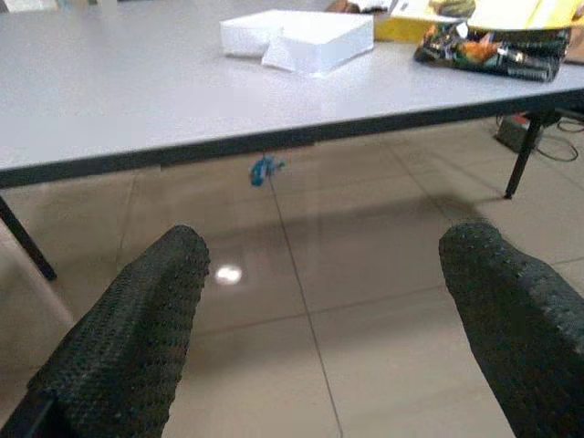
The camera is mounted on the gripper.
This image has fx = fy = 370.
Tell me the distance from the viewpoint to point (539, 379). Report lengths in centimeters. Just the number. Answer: 6.3
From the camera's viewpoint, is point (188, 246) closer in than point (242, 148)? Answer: yep
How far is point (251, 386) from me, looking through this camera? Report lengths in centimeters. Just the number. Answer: 86.2
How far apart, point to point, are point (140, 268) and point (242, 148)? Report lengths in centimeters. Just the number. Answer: 23.8
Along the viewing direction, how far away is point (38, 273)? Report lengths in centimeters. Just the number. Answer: 118.3
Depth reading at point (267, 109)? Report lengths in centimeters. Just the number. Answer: 33.0
